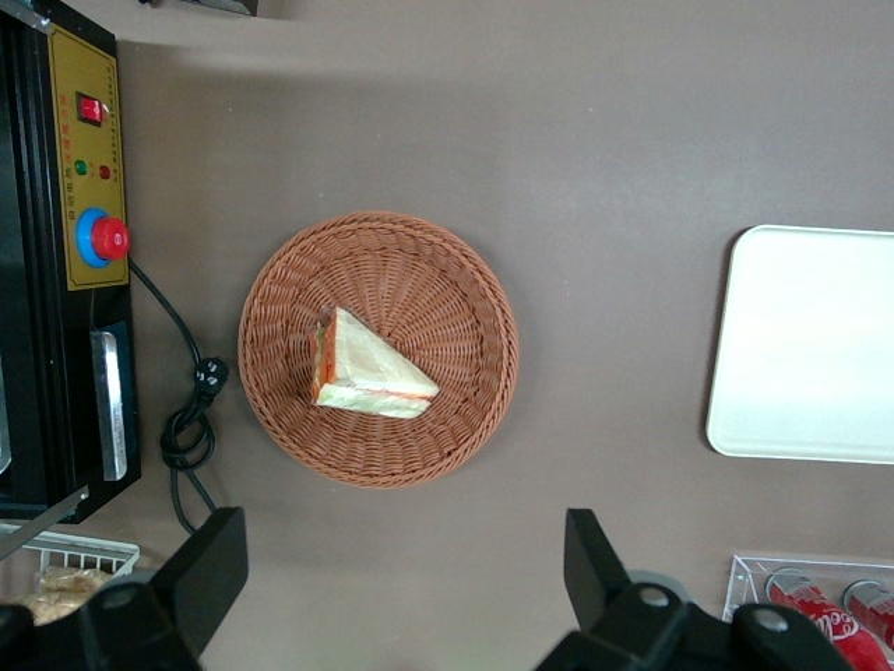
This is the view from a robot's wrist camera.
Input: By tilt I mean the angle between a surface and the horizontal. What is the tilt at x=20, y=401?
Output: 8 deg
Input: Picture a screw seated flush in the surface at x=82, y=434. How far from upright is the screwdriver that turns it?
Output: 79 deg
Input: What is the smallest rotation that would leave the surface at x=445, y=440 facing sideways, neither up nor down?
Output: 37 deg
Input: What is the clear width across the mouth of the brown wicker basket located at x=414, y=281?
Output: 0.273m
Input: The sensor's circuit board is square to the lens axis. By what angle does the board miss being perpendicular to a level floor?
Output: 80 deg
